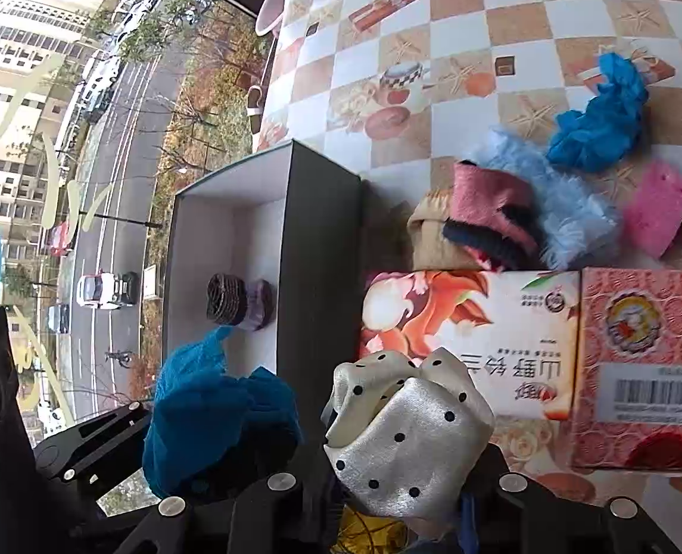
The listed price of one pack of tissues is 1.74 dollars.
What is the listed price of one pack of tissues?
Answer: 1.74 dollars
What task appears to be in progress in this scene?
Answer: Picking up and sorting small items
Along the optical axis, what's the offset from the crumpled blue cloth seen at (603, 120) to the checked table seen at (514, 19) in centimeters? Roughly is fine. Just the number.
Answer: 11
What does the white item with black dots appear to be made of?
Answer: Shiny, satin-like fabric
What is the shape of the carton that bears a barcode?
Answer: The carton is rectangular.
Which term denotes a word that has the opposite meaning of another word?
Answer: Antonym
